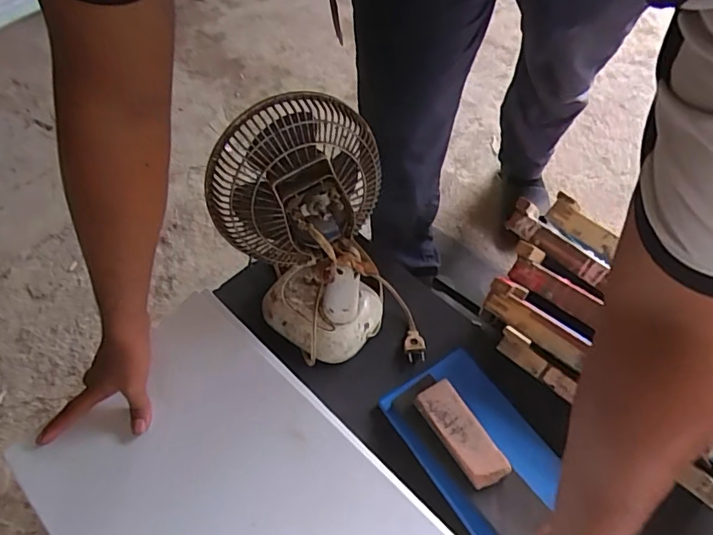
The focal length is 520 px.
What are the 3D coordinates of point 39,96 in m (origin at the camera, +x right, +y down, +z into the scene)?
(-0.890, -0.479, 1.442)

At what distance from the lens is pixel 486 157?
1.369 metres

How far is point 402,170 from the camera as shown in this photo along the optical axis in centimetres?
74.6

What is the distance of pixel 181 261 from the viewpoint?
1.163m

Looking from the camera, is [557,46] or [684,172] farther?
[557,46]

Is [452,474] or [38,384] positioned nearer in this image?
[452,474]

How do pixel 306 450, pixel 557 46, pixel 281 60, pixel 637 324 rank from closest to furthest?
pixel 637 324 < pixel 306 450 < pixel 557 46 < pixel 281 60

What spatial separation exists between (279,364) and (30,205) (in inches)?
37.21

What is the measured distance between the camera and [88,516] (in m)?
0.526

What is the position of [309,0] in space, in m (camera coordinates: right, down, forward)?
(-0.155, -0.878, 1.716)

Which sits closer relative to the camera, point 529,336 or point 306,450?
point 306,450

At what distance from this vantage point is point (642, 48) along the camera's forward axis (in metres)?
1.541

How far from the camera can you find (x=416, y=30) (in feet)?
2.075

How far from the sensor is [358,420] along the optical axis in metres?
0.703

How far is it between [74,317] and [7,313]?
15.5cm

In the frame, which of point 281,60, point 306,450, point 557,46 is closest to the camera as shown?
point 306,450

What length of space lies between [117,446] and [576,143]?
1285 mm

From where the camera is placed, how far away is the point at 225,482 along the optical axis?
0.572 m

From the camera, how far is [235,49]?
4.962 ft

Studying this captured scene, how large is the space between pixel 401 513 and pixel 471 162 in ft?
3.260

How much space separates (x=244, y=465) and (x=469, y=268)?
740mm

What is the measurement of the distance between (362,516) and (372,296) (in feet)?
1.058

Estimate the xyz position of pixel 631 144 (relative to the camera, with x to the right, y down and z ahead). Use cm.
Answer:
(72.8, -32.6, 140.0)
